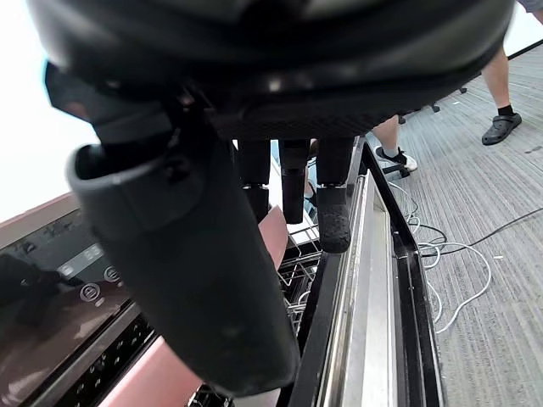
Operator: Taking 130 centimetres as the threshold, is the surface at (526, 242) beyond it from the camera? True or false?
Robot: False
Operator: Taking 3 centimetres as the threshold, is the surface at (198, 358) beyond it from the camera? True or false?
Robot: True
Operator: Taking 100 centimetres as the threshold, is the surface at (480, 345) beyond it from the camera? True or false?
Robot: False
